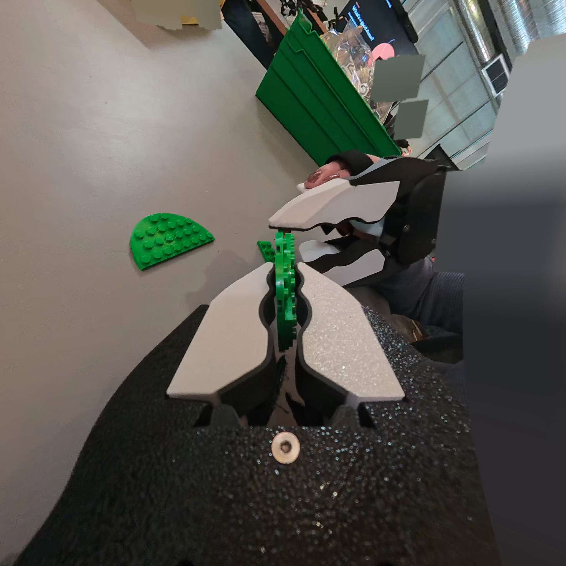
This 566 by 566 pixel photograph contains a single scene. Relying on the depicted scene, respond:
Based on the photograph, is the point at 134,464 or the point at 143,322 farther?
the point at 143,322

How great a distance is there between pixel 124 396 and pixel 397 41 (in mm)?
6351

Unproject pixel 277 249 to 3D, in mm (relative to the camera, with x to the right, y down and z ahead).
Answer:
(-3, -16, 116)

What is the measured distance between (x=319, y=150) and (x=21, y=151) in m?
0.458

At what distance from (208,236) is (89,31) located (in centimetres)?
22.0

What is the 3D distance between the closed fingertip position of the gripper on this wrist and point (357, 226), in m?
0.101

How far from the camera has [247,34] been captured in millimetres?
1541

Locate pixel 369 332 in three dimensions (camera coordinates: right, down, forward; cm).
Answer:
(3.0, 1.7, 8.3)

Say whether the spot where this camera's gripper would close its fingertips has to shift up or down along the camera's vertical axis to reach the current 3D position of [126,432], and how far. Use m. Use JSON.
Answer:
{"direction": "down", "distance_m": 0.044}

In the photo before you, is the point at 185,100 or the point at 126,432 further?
the point at 185,100

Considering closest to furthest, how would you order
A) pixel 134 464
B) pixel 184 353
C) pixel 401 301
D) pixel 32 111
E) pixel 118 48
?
pixel 134 464 < pixel 184 353 < pixel 32 111 < pixel 118 48 < pixel 401 301

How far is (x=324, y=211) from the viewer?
15.0cm

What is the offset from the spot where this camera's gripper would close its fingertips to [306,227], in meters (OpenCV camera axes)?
(0.015, -0.026, 0.007)

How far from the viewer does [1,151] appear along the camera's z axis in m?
0.120

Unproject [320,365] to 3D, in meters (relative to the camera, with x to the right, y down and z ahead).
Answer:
(0.011, 0.025, 0.071)

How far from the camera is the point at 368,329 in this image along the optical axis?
0.276 ft

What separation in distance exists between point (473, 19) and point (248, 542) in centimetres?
726.5

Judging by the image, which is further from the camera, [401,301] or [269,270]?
[401,301]

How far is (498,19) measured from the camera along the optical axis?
369.4 cm

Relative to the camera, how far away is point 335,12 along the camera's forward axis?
231.2 cm

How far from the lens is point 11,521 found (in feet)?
0.242

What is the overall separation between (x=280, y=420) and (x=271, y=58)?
2267 millimetres

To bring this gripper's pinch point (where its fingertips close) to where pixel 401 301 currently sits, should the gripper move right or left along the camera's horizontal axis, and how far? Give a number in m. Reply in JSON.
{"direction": "right", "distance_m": 0.186}

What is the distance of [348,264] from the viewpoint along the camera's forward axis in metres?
0.181

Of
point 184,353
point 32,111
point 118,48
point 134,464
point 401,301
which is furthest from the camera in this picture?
point 401,301

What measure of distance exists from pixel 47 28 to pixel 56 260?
20.4 centimetres

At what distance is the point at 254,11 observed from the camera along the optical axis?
161.8cm
